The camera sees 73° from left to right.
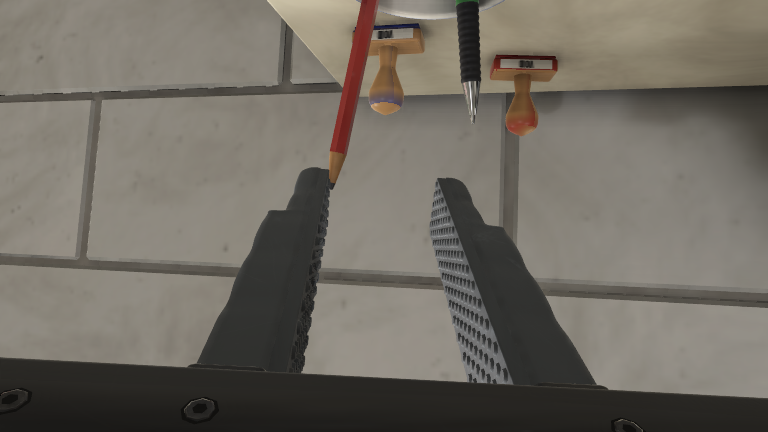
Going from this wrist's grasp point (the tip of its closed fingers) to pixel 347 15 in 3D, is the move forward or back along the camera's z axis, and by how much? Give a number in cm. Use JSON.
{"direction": "forward", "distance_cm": 24.0}

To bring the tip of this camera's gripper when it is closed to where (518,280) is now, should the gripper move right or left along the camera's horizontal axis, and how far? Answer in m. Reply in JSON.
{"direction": "right", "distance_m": 0.035}

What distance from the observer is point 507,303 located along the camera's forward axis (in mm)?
121

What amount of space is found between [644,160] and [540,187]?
0.119m

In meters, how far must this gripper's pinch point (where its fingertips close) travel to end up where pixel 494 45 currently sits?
0.342

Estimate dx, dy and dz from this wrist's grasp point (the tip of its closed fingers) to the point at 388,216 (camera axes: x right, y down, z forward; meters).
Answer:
(0.007, 0.006, 0.455)

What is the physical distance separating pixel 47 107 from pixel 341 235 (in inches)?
20.20

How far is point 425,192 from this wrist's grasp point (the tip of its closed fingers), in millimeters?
451

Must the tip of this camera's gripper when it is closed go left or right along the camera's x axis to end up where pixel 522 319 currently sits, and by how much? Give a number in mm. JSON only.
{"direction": "right", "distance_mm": 32}

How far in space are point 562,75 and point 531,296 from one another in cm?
49.2

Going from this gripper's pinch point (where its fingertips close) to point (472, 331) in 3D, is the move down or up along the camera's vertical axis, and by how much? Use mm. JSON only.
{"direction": "down", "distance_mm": 34}

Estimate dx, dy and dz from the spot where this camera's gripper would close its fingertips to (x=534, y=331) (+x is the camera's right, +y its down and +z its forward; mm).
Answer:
(33, 30, -97)

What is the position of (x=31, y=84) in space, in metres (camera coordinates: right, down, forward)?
(-0.543, -0.203, 0.807)

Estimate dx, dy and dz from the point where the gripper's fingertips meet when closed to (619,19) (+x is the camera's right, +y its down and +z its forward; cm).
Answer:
(19.6, -15.7, 22.5)

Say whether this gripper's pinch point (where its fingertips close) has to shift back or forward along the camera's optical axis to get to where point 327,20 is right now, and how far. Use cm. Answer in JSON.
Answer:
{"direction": "forward", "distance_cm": 25.1}

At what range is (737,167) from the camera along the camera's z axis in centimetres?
58.2

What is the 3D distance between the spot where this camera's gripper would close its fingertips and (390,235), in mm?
453

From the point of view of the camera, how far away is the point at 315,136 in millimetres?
696

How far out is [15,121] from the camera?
811 mm

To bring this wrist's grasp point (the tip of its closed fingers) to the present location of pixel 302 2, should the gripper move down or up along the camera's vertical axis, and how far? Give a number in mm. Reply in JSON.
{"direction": "up", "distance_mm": 169}
